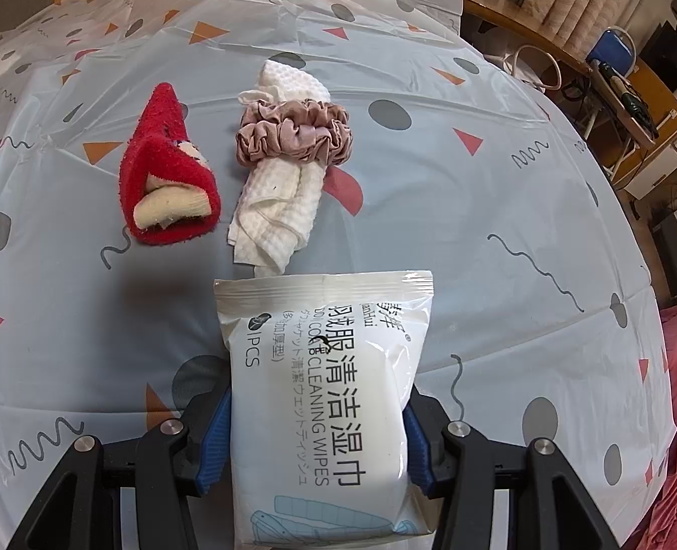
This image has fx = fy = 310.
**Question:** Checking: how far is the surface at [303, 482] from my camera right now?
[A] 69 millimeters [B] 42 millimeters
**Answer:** [A] 69 millimeters

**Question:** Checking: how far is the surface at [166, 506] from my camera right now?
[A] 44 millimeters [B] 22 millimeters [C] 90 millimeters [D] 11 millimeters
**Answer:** [A] 44 millimeters

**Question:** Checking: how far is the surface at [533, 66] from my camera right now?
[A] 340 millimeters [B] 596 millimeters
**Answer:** [B] 596 millimeters

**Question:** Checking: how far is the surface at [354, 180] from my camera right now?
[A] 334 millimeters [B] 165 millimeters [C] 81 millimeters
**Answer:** [B] 165 millimeters

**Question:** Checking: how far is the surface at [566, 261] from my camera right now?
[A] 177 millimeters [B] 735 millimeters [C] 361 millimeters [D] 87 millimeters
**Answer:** [A] 177 millimeters

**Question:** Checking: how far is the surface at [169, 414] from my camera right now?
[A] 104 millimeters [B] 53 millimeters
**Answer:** [A] 104 millimeters

